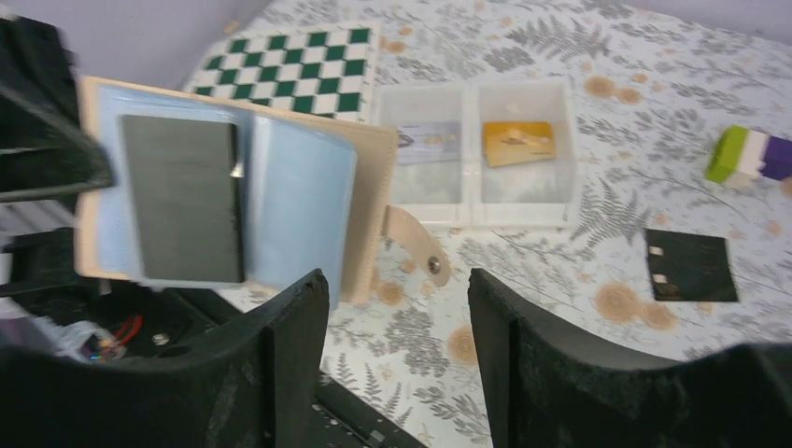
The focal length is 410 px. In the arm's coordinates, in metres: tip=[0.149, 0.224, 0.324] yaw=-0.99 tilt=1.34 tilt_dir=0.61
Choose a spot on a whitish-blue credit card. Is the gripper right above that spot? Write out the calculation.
Whitish-blue credit card: pixel (425, 142)
Spot straight below the gripper: (444, 377)
Error right in the picture ≈ -0.009 m
Error up in the picture ≈ 0.303 m
Picture right, in the arm's axes = (cos(yaw), sin(yaw)) = (cos(-0.99), sin(-0.99)) = (0.549, -0.836)
Picture up, in the arm's axes = (-sin(yaw), cos(yaw)) = (0.836, 0.549)
Move = error right * picture right + error up * picture up = -0.009 * (0.549, -0.836) + 0.303 * (0.836, 0.549) = (0.248, 0.174) m
Goal = tip + move = (0.149, 0.224) + (0.248, 0.174) = (0.397, 0.398) m
Length of the move = sqrt(0.248^2 + 0.174^2) = 0.303 m
Lined up (within 0.02 m)? 0.303 >= 0.02, so no
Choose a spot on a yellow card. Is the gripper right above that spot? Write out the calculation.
Yellow card: pixel (516, 142)
Spot straight below the gripper: (444, 377)
Error right in the picture ≈ 0.112 m
Error up in the picture ≈ 0.290 m
Picture right, in the arm's axes = (cos(yaw), sin(yaw)) = (cos(-0.99), sin(-0.99)) = (0.549, -0.836)
Picture up, in the arm's axes = (-sin(yaw), cos(yaw)) = (0.836, 0.549)
Move = error right * picture right + error up * picture up = 0.112 * (0.549, -0.836) + 0.290 * (0.836, 0.549) = (0.304, 0.066) m
Goal = tip + move = (0.149, 0.224) + (0.304, 0.066) = (0.453, 0.290) m
Length of the move = sqrt(0.304^2 + 0.066^2) = 0.311 m
Lined up (within 0.02 m)? 0.311 >= 0.02, so no
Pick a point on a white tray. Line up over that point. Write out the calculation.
White tray: pixel (474, 210)
Spot straight below the gripper: (444, 377)
Error right in the picture ≈ 0.046 m
Error up in the picture ≈ 0.174 m
Picture right, in the arm's axes = (cos(yaw), sin(yaw)) = (cos(-0.99), sin(-0.99)) = (0.549, -0.836)
Picture up, in the arm's axes = (-sin(yaw), cos(yaw)) = (0.836, 0.549)
Move = error right * picture right + error up * picture up = 0.046 * (0.549, -0.836) + 0.174 * (0.836, 0.549) = (0.171, 0.057) m
Goal = tip + move = (0.149, 0.224) + (0.171, 0.057) = (0.320, 0.281) m
Length of the move = sqrt(0.171^2 + 0.057^2) = 0.180 m
Lined up already (within 0.02 m)? 0.180 >= 0.02, so no
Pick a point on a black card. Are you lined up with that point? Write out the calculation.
Black card: pixel (689, 266)
Spot straight below the gripper: (444, 377)
Error right in the picture ≈ 0.278 m
Error up in the picture ≈ 0.110 m
Picture right, in the arm's axes = (cos(yaw), sin(yaw)) = (cos(-0.99), sin(-0.99)) = (0.549, -0.836)
Picture up, in the arm's axes = (-sin(yaw), cos(yaw)) = (0.836, 0.549)
Move = error right * picture right + error up * picture up = 0.278 * (0.549, -0.836) + 0.110 * (0.836, 0.549) = (0.245, -0.172) m
Goal = tip + move = (0.149, 0.224) + (0.245, -0.172) = (0.394, 0.052) m
Length of the move = sqrt(0.245^2 + (-0.172)^2) = 0.299 m
Lined up (within 0.02 m)? 0.299 >= 0.02, so no
